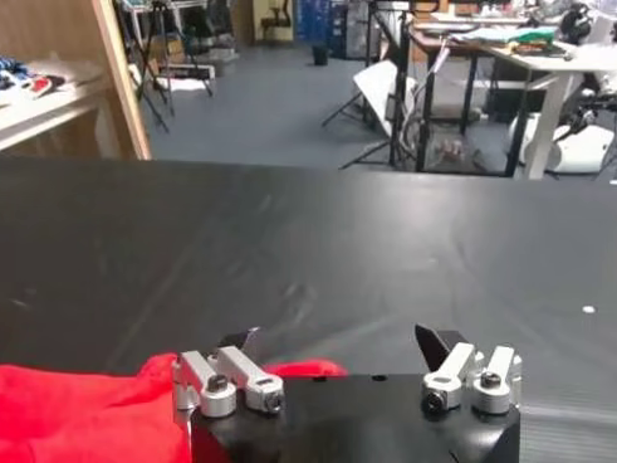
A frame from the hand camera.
(1) Judging by depth only, is point (279, 251) nearer to the viewer than point (87, 144)? Yes or no?
Solution: yes
(2) Judging by depth only, is point (573, 174) nearer to the viewer than point (123, 112)? Yes or no?
Solution: no
(3) Judging by depth only, is point (298, 144) nearer to the viewer than point (211, 105)? Yes or no?
Solution: yes
(4) Compute the depth of point (319, 141) in camera coordinates. Use meters. Round it.
Solution: 3.1 metres
(5) Report the point-to-point distance between point (211, 105) and point (319, 141). Use meters. Round it.
Solution: 1.4 metres
